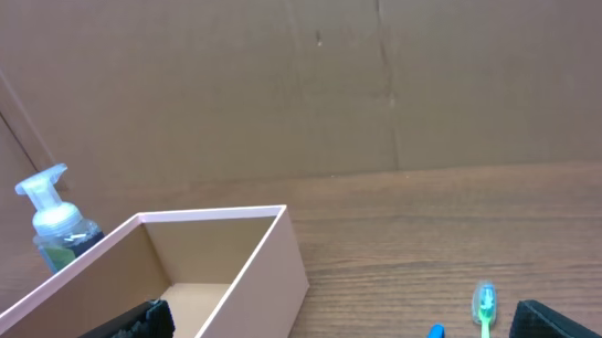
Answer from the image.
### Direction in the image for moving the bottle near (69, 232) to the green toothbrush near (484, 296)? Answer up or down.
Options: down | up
down

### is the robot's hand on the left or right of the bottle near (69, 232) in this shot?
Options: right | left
right

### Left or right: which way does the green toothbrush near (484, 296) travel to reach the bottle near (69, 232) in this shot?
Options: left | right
left

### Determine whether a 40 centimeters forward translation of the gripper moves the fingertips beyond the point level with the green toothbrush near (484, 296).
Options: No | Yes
Yes

